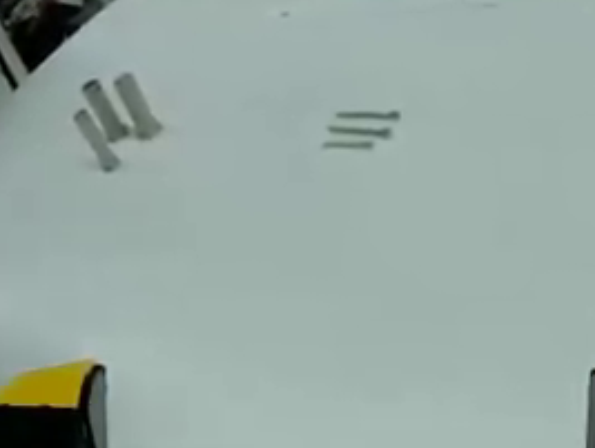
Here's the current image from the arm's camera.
Question: Let me know the depth of the point at (226, 32).
[A] 265 mm [B] 563 mm
Answer: [B]

Question: which is deeper the point at (18, 344) or the point at (498, 30)
[A] the point at (18, 344) [B] the point at (498, 30)
Answer: [B]

Question: Estimate the distance from the camera to the point at (270, 23).
[A] 984 mm [B] 543 mm
Answer: [B]

Question: Judging by depth only, is the point at (558, 286) nearer to the viewer than the point at (114, 7)?
[A] No [B] Yes
Answer: [B]

Question: If you measured straight from the point at (18, 344) to the point at (558, 286) with a ruler, what would you get?
[A] 186 mm [B] 360 mm
Answer: [B]

Question: How far from the camera would you say the point at (482, 373) is?
[A] 129 mm [B] 78 mm [C] 213 mm
Answer: [C]

